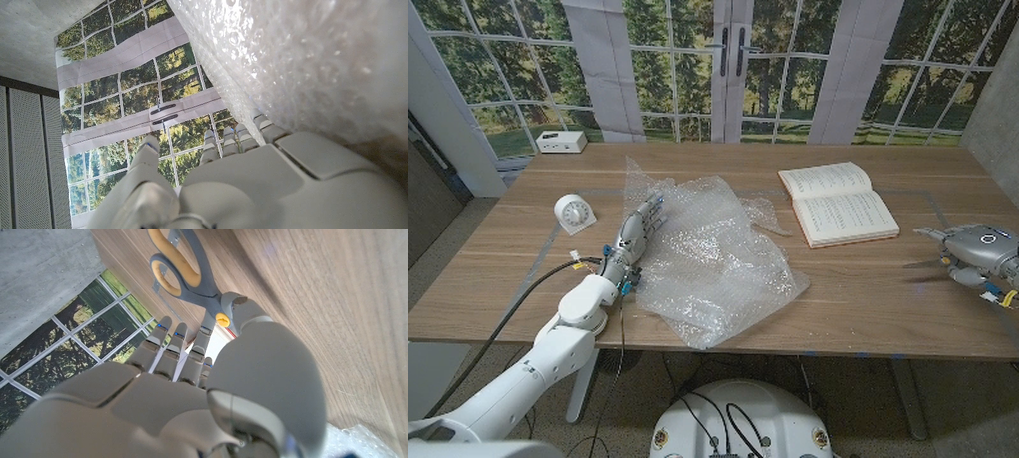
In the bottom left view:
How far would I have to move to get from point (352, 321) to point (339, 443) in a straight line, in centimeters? 27 centimeters
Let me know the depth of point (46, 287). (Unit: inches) 17 inches
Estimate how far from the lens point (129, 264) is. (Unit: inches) 15 inches
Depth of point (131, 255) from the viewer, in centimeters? 34 centimeters
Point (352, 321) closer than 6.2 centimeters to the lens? nope
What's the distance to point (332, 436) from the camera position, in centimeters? 29 centimeters
